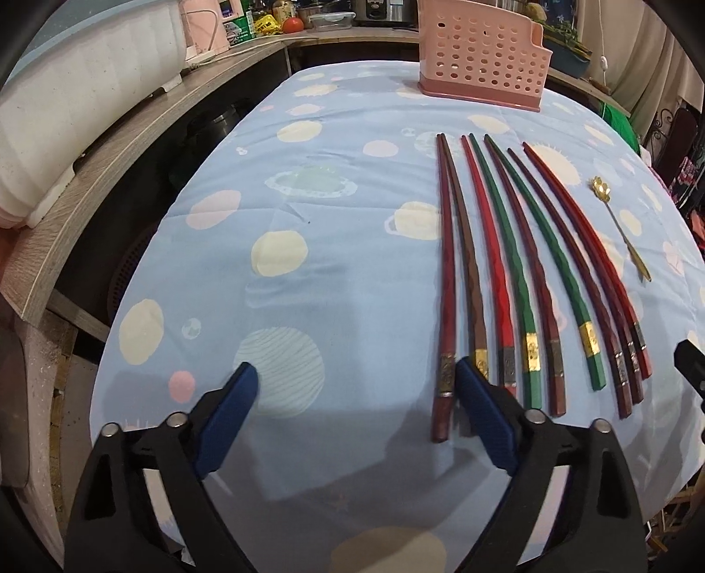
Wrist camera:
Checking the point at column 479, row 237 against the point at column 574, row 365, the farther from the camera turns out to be the point at column 479, row 237.
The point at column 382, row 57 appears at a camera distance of 22.3 inches.
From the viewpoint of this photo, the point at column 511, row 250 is 5.7 inches away.
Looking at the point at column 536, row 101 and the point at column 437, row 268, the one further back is the point at column 536, row 101.
